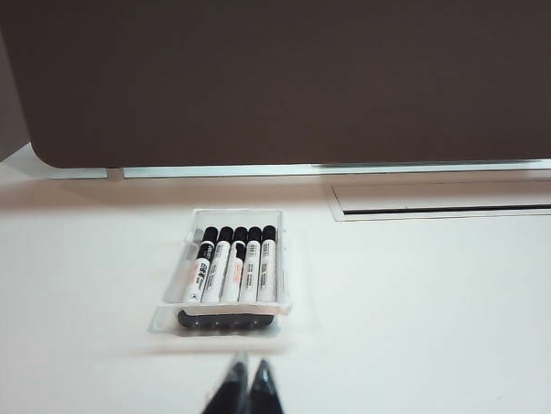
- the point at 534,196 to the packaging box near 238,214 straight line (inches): 16.4
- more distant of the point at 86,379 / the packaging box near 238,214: packaging box near 238,214
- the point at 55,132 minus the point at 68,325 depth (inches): 9.1
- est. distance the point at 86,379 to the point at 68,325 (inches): 2.6
